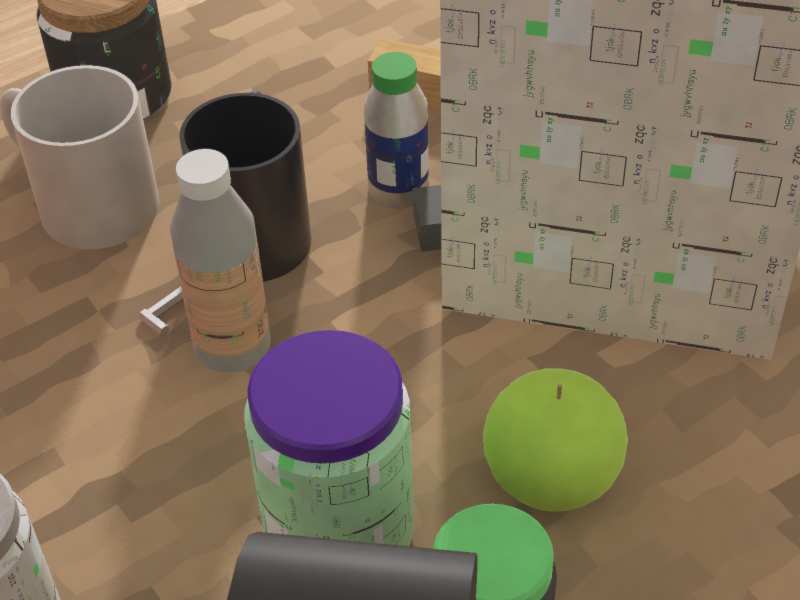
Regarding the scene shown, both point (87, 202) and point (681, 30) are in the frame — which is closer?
point (681, 30)

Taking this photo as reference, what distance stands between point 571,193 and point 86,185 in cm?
32.9

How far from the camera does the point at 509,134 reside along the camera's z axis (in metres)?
0.813

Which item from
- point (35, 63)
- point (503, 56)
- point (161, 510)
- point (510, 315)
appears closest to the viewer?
point (503, 56)

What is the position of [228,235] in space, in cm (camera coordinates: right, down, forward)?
(-10.0, -3.8, 82.4)

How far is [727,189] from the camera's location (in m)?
0.805

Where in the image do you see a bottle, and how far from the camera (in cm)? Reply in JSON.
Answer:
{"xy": [218, 265], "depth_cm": 83.3}

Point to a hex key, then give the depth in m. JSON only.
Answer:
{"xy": [159, 310], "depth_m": 0.934}

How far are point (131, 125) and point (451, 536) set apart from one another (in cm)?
40.3

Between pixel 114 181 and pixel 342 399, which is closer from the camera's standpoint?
pixel 342 399

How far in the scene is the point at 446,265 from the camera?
90.4cm

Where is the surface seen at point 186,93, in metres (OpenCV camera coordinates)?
(-0.167, -0.161, 1.100)

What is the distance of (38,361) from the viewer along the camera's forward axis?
35.98 inches

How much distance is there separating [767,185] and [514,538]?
0.873 feet

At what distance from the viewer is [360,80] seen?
3.627 ft

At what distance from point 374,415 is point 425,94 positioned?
0.425 meters

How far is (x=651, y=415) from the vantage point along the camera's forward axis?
2.857 feet

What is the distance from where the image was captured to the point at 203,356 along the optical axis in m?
0.901

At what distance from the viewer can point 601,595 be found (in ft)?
2.575
